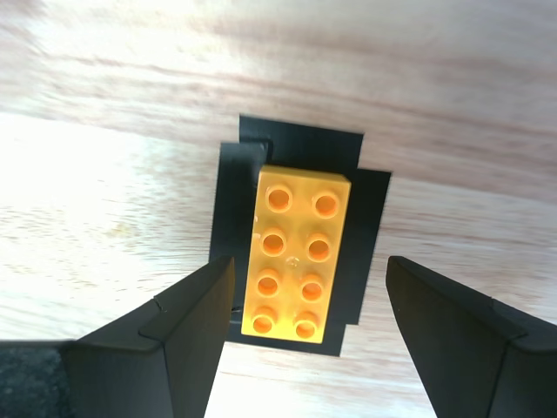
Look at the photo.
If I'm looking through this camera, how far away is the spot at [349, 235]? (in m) 0.15 metres
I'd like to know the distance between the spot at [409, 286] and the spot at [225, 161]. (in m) 0.09 metres
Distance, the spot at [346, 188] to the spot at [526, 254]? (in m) 0.09 metres
